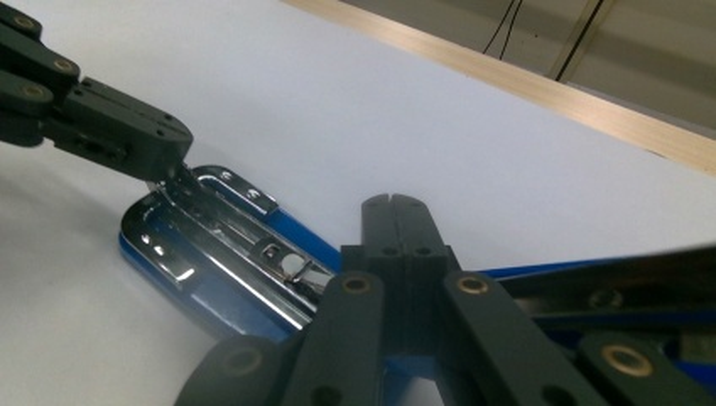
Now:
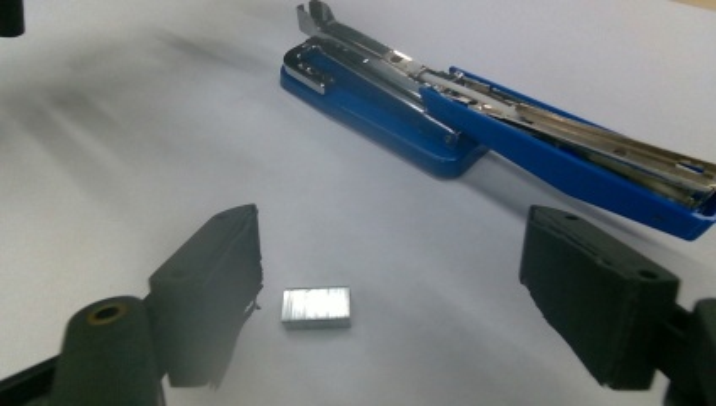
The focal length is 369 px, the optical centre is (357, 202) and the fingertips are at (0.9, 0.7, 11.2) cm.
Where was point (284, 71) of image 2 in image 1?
[124, 242]
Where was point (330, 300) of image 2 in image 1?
out of view
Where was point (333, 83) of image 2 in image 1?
[193, 275]
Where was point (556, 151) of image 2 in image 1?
out of view
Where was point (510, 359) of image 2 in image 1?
out of view
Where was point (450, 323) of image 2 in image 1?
out of view
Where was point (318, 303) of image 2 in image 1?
out of view
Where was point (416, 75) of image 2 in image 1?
[296, 279]
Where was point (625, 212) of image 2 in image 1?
out of view
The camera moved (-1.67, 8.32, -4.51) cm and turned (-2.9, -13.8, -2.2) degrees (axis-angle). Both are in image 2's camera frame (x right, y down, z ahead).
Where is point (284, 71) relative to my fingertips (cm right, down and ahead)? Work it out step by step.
Match in image 1: (124, 242)
Lens distortion: small
Without the rotation = (124, 242) rotated by (2.9, 13.8, 2.2) degrees = (233, 213)
Parallax in y = 213 - 71 = 142 px
Pixels from centre = 213 - 202 = 11 px
Depth = (focal length * move down - pixels from centre * move ahead) / parallax = (369 * 8.32 - 11 * (-4.51)) / 142 = (3070.08 - (-49.61)) / 142 = 3119.69 / 142 = 22.0 cm
Right of the camera = (x - centre x) * depth / focal length = (284 - 357) * 22.0 / 369 = -4.4 cm
Down from the camera = (y - centre y) * depth / focal length = (71 - 202) * 22.0 / 369 = -7.8 cm
Offset = (right, down, depth) - fingertips = (-4.4, -7.8, 22.0) - (0.9, 0.7, 11.2) = (-5.3, -8.5, 10.8) cm
Would the fingertips close on that exact spot? no
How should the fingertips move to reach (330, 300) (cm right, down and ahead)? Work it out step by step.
Match in image 1: out of view, so can't triangulate
Depth: about 13.1 cm
Right of the camera = (x - centre x) * depth / focal length = (330 - 357) * 13.1 / 369 = -1.0 cm
Down from the camera = (y - centre y) * depth / focal length = (300 - 202) * 13.1 / 369 = 3.5 cm
Offset = (right, down, depth) - fingertips = (-1.0, 3.5, 13.1) - (0.9, 0.7, 11.2) = (-1.9, 2.8, 1.9) cm
Would the fingertips close on that exact spot? no
